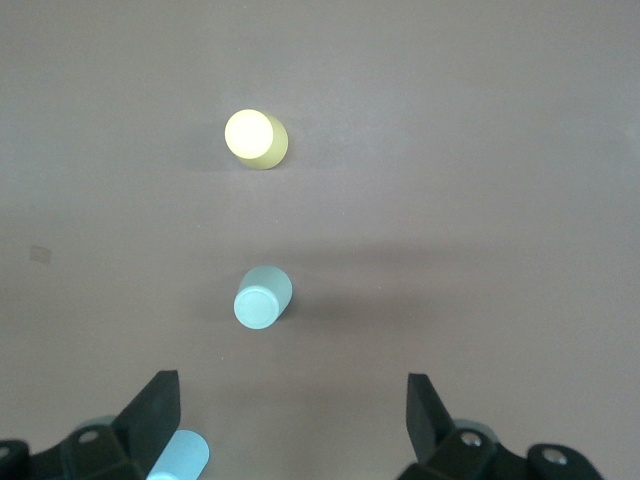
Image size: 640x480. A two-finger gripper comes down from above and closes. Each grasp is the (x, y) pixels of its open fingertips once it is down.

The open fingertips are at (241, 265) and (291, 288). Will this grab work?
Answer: No

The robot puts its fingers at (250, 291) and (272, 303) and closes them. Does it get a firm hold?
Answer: No

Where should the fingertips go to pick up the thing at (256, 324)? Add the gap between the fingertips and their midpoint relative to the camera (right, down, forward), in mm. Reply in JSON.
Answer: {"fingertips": [[233, 281], [288, 312]], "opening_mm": 81, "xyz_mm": [-79, 72, 502]}

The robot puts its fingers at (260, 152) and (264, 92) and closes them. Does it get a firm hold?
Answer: No

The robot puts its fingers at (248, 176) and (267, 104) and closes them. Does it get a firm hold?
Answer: Yes

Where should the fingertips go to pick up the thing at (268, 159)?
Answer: [[240, 169], [274, 110]]

